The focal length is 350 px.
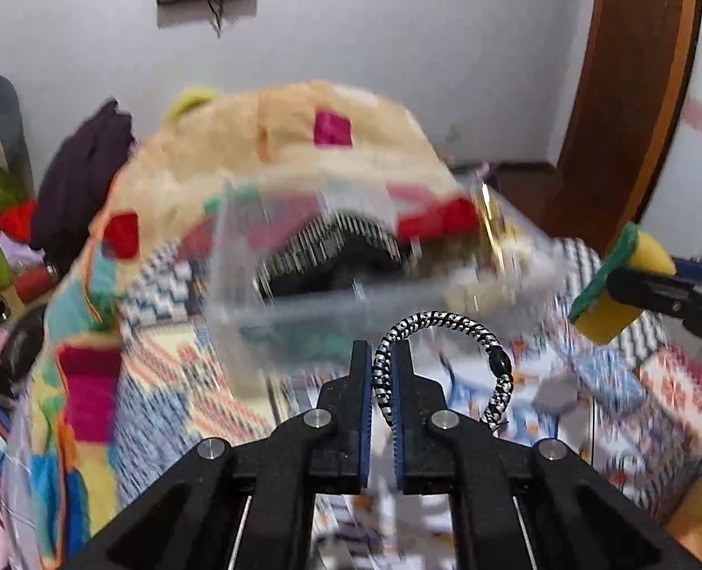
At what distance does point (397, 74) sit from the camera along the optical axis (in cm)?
139.0

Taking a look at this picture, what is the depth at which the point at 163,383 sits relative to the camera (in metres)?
0.21

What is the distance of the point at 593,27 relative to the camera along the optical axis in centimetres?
124.8

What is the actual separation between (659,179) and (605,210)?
89.8 cm

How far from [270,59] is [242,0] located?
0.30 m

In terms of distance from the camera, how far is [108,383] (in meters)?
0.35

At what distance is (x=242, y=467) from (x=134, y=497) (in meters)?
0.15

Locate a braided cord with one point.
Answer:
(442, 323)

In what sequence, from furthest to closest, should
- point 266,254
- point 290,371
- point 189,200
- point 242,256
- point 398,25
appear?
point 398,25 → point 189,200 → point 266,254 → point 242,256 → point 290,371

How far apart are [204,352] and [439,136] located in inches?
70.00

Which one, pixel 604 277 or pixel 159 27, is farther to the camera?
pixel 159 27

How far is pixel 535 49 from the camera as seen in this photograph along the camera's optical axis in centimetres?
143.1

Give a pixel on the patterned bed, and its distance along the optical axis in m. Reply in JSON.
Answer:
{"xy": [170, 385], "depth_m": 0.210}

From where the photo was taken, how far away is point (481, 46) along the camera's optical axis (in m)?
1.37

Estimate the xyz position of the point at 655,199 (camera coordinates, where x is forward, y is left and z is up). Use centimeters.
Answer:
(87.3, -111.5, 30.1)

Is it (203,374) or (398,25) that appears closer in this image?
(203,374)

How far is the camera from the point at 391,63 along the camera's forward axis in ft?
4.42

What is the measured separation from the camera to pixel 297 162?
59.7 centimetres

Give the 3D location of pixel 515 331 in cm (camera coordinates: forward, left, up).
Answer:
(25.8, -13.3, -3.9)
